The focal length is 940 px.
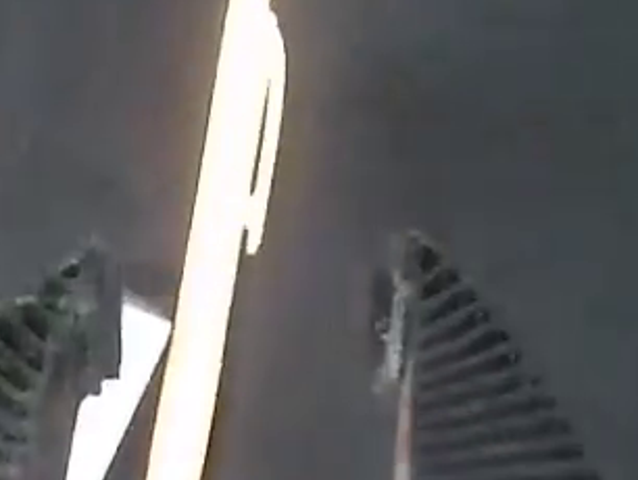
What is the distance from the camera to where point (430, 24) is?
0.201 metres

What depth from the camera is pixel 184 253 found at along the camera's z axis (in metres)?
0.199

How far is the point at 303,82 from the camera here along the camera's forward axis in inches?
7.82

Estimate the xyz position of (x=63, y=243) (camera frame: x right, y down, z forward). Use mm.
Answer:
(-53, 1, 194)

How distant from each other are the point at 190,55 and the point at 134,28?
0.042 feet

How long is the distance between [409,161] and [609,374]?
0.065 m

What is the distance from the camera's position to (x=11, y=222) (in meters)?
0.191

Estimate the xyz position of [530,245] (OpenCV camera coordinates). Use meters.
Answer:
(0.045, 0.001, 0.213)

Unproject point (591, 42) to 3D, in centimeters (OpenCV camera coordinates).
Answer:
(5.8, -4.2, 20.8)

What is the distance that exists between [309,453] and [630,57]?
109 millimetres

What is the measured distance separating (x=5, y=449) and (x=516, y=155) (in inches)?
5.56

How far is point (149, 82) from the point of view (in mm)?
192

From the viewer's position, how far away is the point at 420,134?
205 millimetres

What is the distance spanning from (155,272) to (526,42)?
0.093m

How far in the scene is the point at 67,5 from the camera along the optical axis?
0.187 metres

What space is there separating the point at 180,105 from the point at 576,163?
0.086 metres

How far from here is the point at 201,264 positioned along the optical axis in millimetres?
200

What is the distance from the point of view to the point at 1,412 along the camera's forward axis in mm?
100
